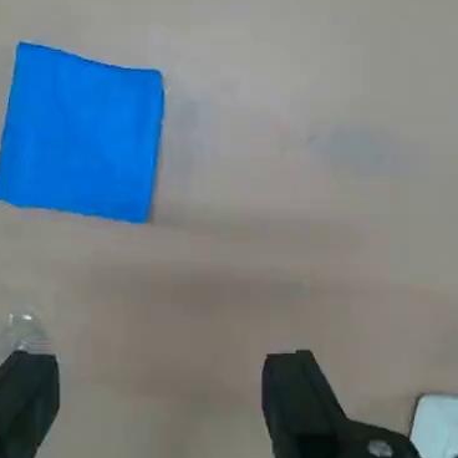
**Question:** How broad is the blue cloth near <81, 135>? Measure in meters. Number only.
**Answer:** 0.181

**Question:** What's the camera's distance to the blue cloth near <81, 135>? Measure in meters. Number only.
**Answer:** 0.566

